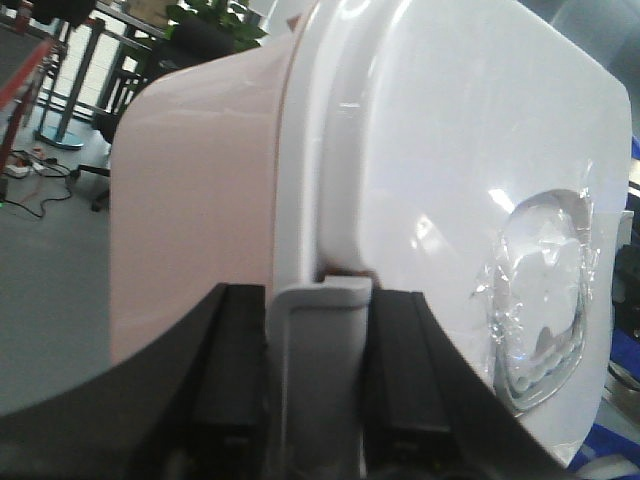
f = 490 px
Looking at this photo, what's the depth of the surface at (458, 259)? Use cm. about 16.8 cm
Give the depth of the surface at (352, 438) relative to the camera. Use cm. about 10.3 cm
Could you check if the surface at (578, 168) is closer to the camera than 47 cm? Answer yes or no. yes
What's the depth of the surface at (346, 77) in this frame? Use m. about 0.121 m
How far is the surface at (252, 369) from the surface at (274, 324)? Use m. about 0.018 m
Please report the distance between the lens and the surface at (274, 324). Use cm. about 10.5 cm
